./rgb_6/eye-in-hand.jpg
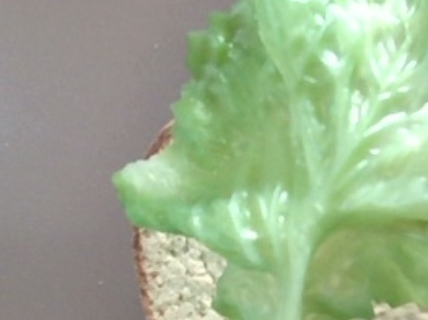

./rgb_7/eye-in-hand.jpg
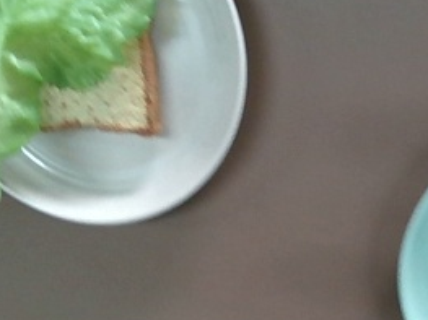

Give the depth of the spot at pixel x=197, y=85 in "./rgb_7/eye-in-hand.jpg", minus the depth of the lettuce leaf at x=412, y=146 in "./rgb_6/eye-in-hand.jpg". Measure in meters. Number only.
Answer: 0.264
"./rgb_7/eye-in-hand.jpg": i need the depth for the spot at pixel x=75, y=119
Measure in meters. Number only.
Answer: 0.397
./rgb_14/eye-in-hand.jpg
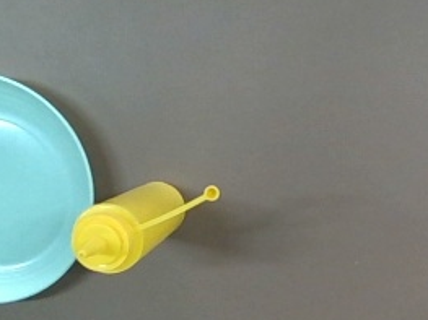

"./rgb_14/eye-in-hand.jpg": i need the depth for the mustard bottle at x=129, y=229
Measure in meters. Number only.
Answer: 0.427
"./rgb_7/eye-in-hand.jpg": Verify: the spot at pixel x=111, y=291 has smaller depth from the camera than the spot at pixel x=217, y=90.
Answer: nope
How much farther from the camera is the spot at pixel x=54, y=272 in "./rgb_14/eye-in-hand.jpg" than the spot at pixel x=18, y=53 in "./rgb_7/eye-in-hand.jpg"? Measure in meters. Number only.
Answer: 0.199
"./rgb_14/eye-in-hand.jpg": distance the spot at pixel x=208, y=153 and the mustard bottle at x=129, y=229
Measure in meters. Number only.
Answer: 0.149
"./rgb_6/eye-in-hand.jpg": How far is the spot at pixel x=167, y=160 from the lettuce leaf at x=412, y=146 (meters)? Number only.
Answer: 0.066
